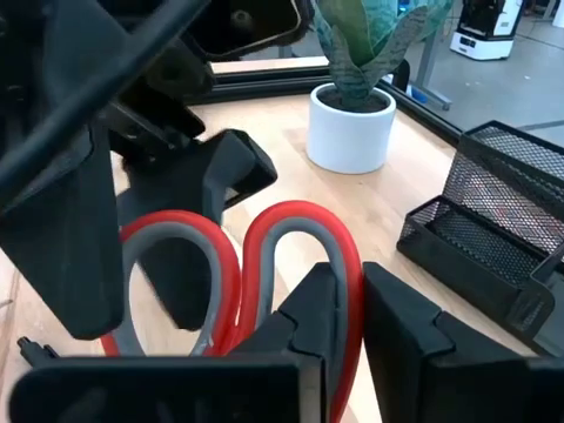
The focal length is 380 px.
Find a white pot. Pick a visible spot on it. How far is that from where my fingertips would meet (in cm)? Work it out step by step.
Where the fingertips would meet: at (344, 278), depth: about 10.9 cm
White pot: at (348, 135), depth: about 40.6 cm
Forward = object depth - fingertip depth = 40.6 - 10.9 = 29.7 cm
Right of the fingertips: about 3.4 cm
Down from the fingertips: about -10.2 cm
Distance = sqrt(forward^2 + right^2 + down^2) = sqrt(29.7^2 + 3.4^2 + (-10.2)^2) = 31.6 cm
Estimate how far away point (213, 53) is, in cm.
15.7
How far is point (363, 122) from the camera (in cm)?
39.6
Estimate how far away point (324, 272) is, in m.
0.096
